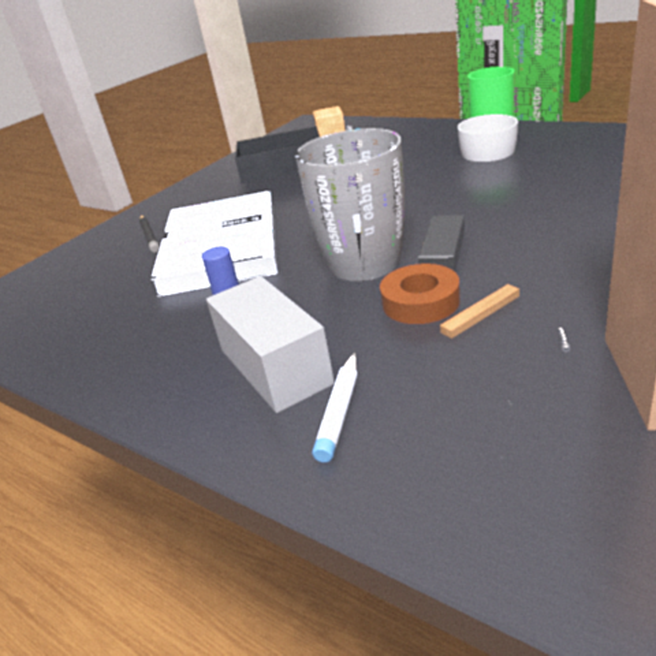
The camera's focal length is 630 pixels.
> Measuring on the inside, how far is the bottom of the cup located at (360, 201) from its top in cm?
roughly 11.2 cm
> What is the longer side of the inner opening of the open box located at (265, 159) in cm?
roughly 11.5 cm
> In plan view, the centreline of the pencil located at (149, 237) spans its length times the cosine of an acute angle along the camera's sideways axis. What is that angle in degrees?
roughly 68 degrees
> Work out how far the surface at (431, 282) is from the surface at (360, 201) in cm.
roughly 9.1 cm
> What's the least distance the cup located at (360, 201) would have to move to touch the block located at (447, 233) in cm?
roughly 1.9 cm
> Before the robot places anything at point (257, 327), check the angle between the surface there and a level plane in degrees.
roughly 0 degrees
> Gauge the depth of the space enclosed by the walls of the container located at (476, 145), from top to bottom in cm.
roughly 3.2 cm
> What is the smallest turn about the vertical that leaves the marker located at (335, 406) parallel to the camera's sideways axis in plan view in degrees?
roughly 77 degrees
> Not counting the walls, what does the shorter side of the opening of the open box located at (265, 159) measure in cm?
roughly 7.4 cm
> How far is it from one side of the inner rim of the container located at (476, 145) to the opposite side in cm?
roughly 6.8 cm
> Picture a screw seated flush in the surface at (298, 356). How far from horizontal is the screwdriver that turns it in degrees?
roughly 0 degrees
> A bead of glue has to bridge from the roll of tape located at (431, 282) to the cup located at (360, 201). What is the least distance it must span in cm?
roughly 2.4 cm
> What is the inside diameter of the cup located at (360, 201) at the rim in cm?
roughly 8.8 cm
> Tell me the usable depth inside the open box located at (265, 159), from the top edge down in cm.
roughly 3.5 cm
